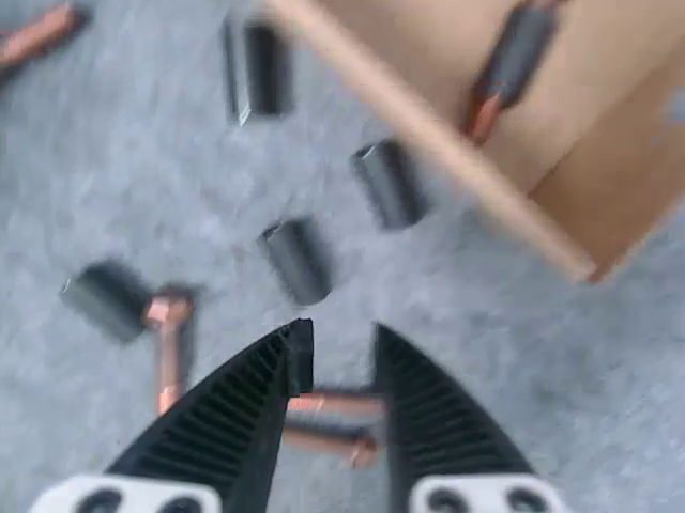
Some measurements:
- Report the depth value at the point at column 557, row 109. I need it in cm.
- About 20.0 centimeters.
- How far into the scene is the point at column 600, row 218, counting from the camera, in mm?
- About 164 millimeters.
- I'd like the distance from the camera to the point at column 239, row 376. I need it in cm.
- About 10.6 centimeters.
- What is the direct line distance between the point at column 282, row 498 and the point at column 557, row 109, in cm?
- About 22.5 centimeters.
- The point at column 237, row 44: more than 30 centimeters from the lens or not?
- Nope.
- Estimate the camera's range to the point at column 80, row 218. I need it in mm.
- About 197 millimeters.
